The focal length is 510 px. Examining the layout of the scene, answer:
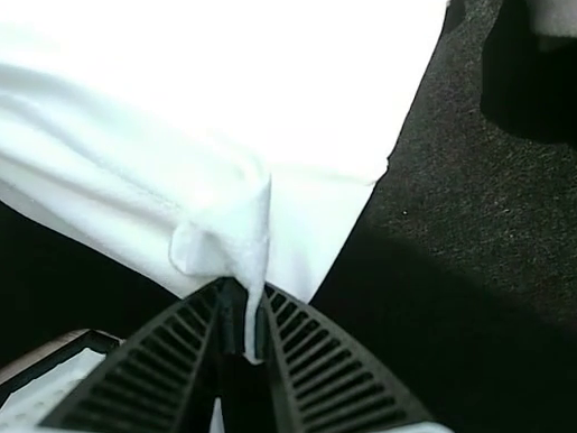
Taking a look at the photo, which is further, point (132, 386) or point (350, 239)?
point (350, 239)

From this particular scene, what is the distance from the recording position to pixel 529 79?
0.192 m

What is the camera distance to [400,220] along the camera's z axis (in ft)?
0.686

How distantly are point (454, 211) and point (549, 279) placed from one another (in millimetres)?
54

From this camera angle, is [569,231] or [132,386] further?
[569,231]

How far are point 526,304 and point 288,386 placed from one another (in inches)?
6.59

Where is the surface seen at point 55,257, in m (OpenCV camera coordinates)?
(-0.096, 0.017, 0.206)

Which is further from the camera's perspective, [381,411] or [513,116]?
[513,116]

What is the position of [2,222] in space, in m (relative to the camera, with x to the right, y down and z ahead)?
(-0.114, 0.002, 0.199)

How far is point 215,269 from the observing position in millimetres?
144

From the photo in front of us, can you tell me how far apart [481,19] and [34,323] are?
0.702ft

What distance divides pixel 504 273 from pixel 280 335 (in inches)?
5.68

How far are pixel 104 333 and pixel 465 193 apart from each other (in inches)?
6.32

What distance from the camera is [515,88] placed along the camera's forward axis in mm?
193

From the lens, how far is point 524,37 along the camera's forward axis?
0.614 feet

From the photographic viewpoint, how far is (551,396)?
0.245m

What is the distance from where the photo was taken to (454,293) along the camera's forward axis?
0.222 m

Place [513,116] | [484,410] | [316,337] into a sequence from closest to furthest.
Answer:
1. [316,337]
2. [513,116]
3. [484,410]

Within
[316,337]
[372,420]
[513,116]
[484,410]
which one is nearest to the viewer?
[372,420]

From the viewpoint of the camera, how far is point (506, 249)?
217 mm

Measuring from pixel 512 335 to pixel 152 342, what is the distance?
0.596 feet

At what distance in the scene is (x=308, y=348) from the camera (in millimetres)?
104

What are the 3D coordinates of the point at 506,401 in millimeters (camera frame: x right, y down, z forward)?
(101, 86, 244)
